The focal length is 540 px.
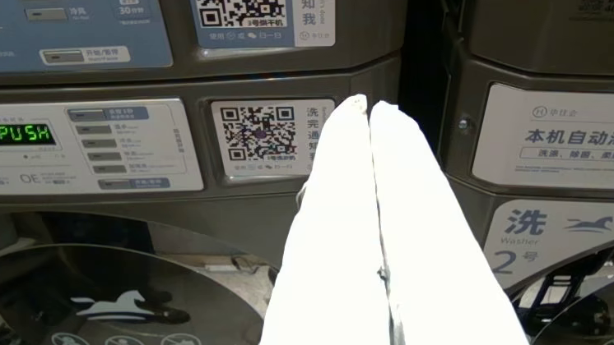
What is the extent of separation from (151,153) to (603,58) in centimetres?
37.5

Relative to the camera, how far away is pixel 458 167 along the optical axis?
20.26 inches

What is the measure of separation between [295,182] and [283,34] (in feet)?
0.529

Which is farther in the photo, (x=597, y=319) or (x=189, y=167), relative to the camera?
(x=597, y=319)

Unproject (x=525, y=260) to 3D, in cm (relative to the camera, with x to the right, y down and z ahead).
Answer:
(23.7, 9.6, 58.0)

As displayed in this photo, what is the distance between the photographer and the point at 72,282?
671 mm

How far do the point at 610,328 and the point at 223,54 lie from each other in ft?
2.019

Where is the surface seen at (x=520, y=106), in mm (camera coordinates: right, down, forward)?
(176, -55, 436)

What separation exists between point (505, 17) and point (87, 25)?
1.003ft

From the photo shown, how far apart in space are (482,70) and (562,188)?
0.152m

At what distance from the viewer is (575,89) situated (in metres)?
0.418

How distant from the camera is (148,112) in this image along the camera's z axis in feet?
1.445

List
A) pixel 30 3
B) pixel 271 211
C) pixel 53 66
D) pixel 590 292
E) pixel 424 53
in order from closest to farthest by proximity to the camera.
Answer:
pixel 30 3
pixel 53 66
pixel 424 53
pixel 271 211
pixel 590 292

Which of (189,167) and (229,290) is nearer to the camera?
(189,167)

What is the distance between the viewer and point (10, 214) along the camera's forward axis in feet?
1.861

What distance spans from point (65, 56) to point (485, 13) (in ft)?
1.042

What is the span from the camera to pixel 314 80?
428mm

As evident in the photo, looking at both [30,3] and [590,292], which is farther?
[590,292]

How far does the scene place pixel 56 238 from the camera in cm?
59.4

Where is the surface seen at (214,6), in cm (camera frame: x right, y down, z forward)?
(-6.6, -11.9, 38.0)

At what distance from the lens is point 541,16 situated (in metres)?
0.378

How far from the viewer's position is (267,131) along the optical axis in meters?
0.468

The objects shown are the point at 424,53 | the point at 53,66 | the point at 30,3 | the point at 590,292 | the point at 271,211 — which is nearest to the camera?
the point at 30,3
